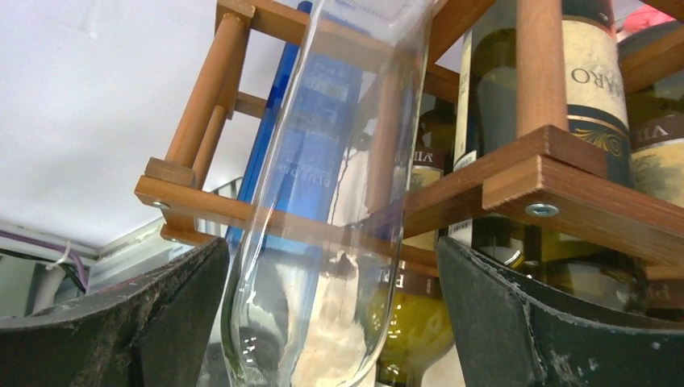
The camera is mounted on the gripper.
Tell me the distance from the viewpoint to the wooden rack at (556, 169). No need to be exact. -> It's roughly 8 centimetres from the lens.
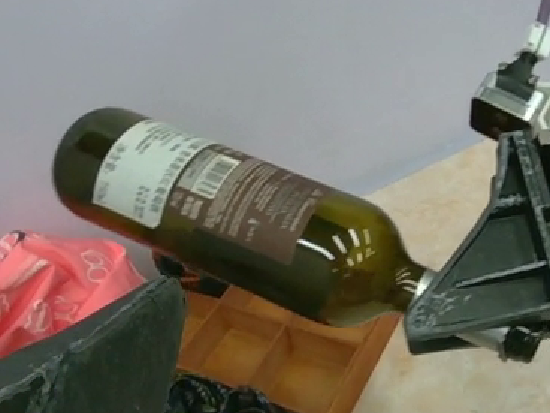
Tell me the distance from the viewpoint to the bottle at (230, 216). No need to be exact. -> It's roughly 35 centimetres from the lens.
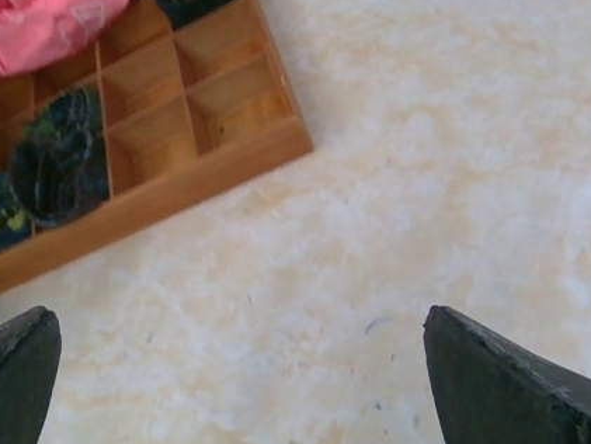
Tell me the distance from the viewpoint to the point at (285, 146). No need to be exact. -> It's roughly 51 centimetres from the lens.
